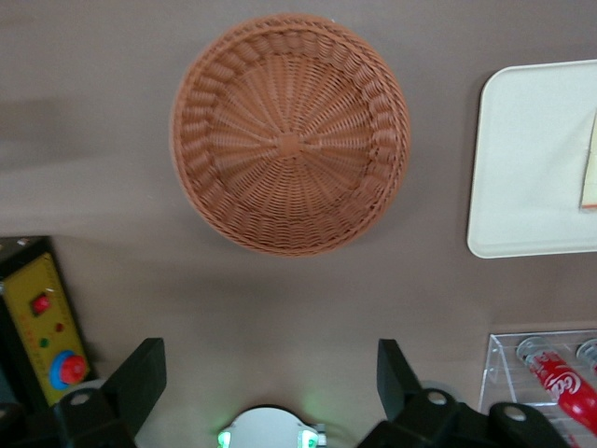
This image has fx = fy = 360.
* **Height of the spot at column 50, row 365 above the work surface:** 3 inches
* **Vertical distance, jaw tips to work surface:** 15 inches
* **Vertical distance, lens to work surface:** 20 inches
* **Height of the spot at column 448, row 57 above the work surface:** 0 inches
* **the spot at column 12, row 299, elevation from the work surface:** 4 inches
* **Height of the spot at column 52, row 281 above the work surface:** 1 inch
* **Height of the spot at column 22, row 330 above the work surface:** 4 inches
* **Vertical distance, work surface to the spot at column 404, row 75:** 0 inches
